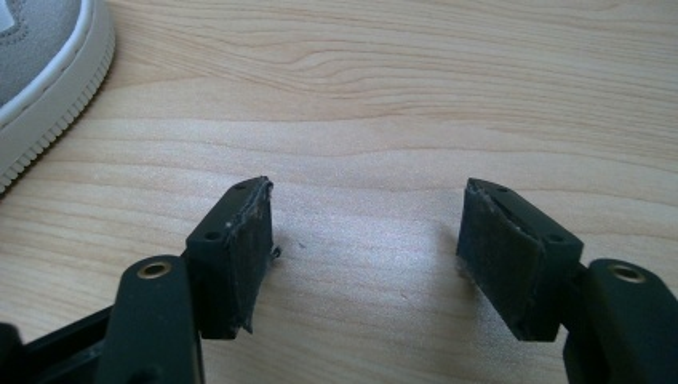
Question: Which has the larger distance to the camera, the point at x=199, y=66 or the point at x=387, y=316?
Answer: The point at x=199, y=66.

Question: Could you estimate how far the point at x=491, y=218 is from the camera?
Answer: ~0.076 m.

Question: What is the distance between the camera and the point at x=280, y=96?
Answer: ~0.137 m.

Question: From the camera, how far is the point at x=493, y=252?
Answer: ~0.076 m.

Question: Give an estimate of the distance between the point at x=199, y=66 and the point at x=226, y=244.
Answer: ~0.110 m.

